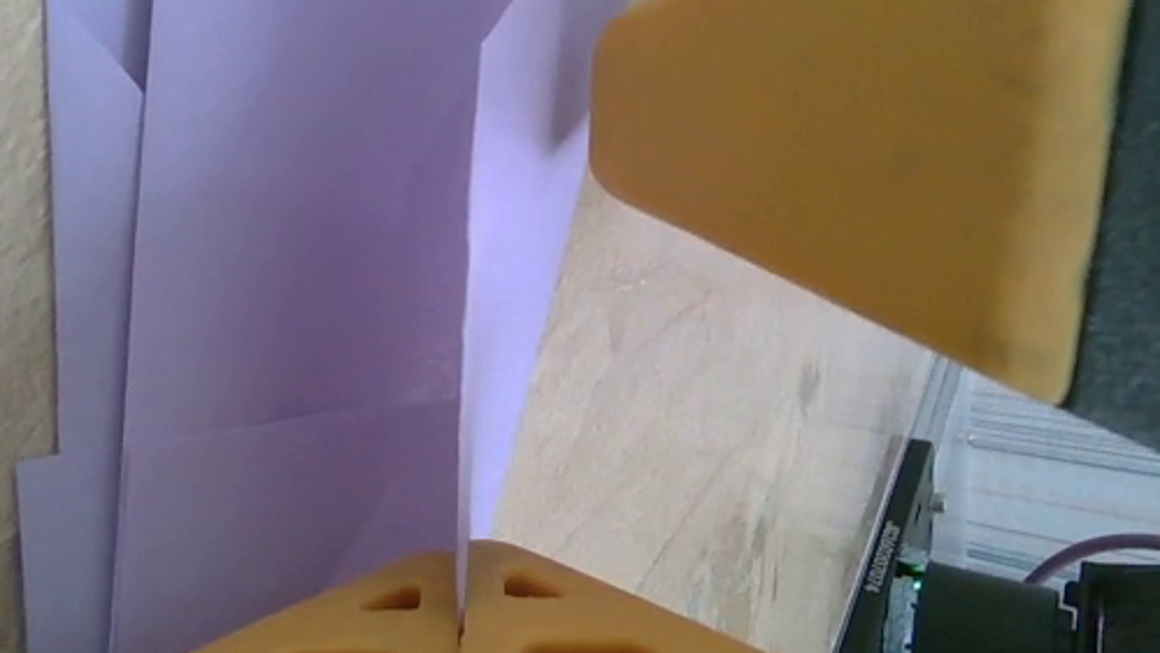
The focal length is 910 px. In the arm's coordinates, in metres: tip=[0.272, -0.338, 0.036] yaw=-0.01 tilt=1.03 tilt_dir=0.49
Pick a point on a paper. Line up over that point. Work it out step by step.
Paper: pixel (305, 277)
Spot straight below the gripper: (320, 547)
Gap right in the image ≈ -0.002 m
Gap up in the image ≈ 0.032 m
Image right, in the arm's axes = (cos(yaw), sin(yaw)) = (cos(-0.01), sin(-0.01)) = (1.000, -0.010)
Image up, in the arm's axes = (-sin(yaw), cos(yaw)) = (0.010, 1.000)
Move = gap right × image right + gap up × image up = -0.002 × (1.000, -0.010) + 0.032 × (0.010, 1.000) = (-0.002, 0.032) m
Target = tip + move = (0.272, -0.338) + (-0.002, 0.032) = (0.270, -0.306) m
Distance to move = √((-0.002)² + 0.032²) = 0.032 m
Lined up before the move (within 0.02 m)? 0.032 ≥ 0.02, so no
